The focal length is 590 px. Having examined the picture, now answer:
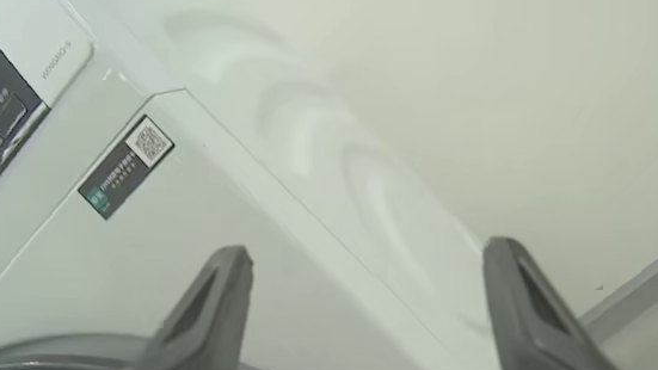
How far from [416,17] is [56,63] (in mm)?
633

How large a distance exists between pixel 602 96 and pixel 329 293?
70.9cm

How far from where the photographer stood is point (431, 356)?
354 millimetres

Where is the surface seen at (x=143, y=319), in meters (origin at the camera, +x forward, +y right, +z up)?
(0.359, -0.109, -0.080)

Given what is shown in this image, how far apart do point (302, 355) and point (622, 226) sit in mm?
749

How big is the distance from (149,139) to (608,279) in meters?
0.842

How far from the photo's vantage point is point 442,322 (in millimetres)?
411

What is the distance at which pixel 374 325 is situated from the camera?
0.338m

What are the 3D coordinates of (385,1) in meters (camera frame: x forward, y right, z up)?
(0.876, 0.084, 0.272)

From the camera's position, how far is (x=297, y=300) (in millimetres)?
338

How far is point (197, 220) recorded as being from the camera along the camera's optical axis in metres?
0.336

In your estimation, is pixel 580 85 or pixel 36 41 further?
pixel 580 85

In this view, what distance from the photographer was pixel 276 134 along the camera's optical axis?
42.6cm

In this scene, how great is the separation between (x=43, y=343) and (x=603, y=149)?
809 millimetres

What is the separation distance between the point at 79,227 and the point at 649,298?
39.24 inches

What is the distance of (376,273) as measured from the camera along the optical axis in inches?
15.02

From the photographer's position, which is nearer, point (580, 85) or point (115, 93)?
point (115, 93)

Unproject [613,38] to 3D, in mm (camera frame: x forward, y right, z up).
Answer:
(854, 424, 218)

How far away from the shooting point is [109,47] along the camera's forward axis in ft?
1.078

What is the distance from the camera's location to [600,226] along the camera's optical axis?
921mm
